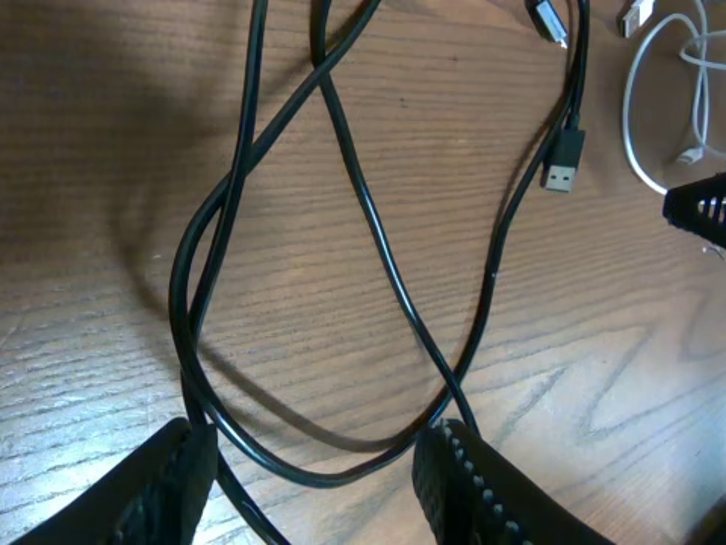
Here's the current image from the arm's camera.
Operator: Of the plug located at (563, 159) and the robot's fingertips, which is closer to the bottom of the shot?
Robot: the robot's fingertips
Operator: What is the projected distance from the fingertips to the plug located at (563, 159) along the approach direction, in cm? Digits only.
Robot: 18
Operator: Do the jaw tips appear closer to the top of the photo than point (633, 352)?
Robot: no
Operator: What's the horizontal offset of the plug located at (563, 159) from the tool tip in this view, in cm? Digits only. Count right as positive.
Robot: 13
